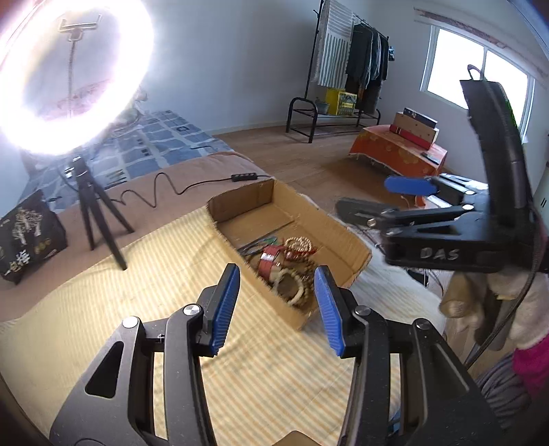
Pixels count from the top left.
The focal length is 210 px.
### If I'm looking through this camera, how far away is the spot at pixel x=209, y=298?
89 mm.

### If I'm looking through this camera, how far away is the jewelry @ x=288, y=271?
326 mm.

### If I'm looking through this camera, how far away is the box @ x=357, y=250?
335 mm.

